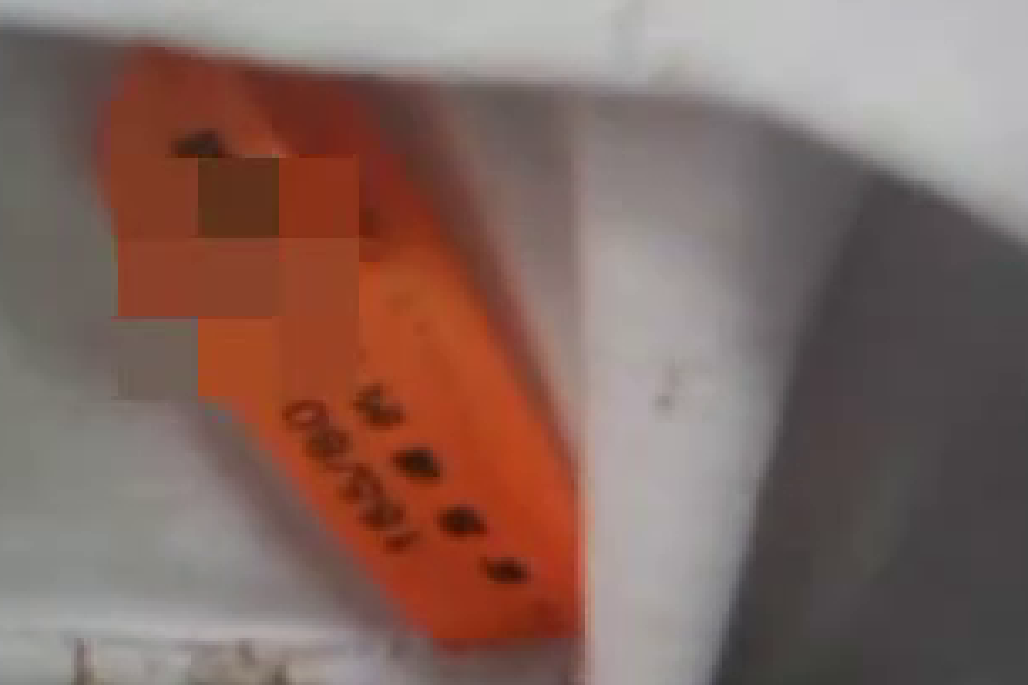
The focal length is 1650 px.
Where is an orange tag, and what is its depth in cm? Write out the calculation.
Location: (277, 226)
Edges: (141, 56), (528, 637)
Size in pixels = √((528 - 141)² + (637 - 56)²) = 698 px
Actual size ≈ 4.7 cm
Depth = focal length × actual size / size in pixels = 1650 × 4.7 / 698 = 11.1 cm
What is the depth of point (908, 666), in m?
0.118
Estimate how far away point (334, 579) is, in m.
0.121
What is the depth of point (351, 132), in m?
0.103
